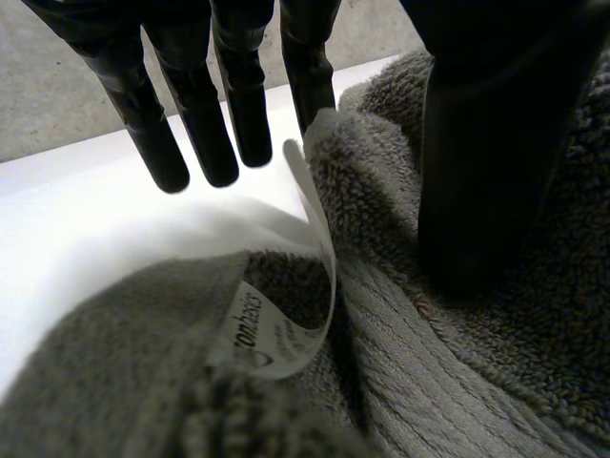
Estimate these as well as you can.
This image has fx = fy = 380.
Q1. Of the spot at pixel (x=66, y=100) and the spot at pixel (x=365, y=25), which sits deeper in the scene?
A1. spot at pixel (x=365, y=25)

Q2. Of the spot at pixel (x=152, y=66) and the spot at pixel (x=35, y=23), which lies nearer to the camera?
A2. spot at pixel (x=35, y=23)

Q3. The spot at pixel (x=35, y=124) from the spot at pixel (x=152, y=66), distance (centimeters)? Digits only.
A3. 15.6

